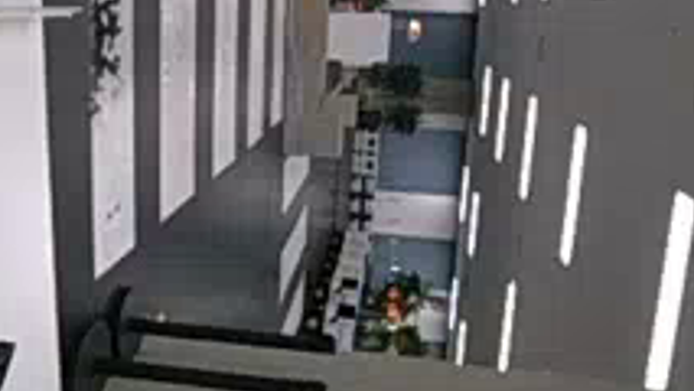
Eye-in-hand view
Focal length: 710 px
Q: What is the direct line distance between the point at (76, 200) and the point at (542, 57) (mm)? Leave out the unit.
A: 6911
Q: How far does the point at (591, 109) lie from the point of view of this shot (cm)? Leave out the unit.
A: 617.4
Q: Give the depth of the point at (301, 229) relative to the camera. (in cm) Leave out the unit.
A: 850.3
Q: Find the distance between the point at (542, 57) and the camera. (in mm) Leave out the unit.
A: 8301
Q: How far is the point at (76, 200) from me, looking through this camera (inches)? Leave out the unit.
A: 92.7
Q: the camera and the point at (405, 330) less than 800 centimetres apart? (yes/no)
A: No
